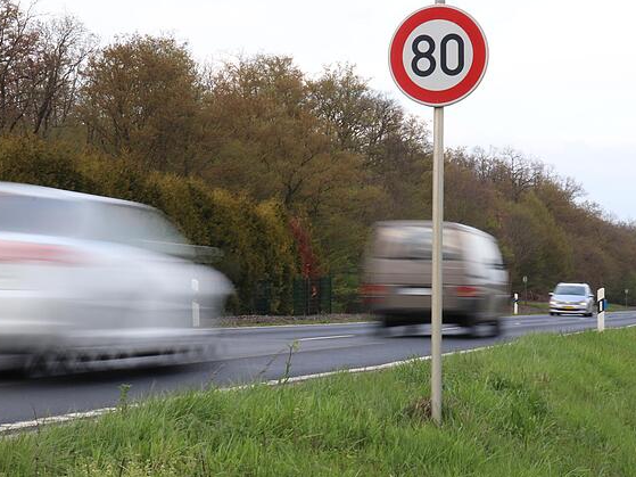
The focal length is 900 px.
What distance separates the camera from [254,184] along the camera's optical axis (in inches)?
1768

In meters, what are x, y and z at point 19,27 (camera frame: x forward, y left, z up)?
(35.41, 11.55, 8.16)

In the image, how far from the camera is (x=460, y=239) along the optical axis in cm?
1606

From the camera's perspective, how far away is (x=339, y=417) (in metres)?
5.40

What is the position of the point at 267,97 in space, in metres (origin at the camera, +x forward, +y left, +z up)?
(49.03, 2.71, 7.64)

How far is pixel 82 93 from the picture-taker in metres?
38.4

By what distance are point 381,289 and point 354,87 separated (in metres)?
39.4

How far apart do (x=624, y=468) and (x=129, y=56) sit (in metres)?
34.6

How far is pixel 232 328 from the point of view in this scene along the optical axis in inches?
813

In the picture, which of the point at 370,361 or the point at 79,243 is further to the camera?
the point at 370,361

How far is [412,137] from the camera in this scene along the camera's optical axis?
58495mm

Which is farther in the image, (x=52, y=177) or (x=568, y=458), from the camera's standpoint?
(x=52, y=177)

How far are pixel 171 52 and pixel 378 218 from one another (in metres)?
16.6

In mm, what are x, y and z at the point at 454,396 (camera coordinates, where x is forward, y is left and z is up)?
(6797, -1032, -1195)

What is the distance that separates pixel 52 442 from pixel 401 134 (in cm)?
5471

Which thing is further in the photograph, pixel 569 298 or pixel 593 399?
pixel 569 298

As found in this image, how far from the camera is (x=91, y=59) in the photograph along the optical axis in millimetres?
38411

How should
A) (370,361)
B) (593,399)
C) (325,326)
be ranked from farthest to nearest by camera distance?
(325,326) > (370,361) > (593,399)

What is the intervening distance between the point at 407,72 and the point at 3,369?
4893 millimetres

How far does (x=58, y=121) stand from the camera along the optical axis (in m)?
39.2

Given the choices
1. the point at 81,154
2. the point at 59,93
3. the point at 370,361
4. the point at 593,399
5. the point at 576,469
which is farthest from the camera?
the point at 59,93

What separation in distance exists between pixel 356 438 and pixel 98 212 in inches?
151

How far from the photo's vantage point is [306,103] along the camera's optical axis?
52.3 m
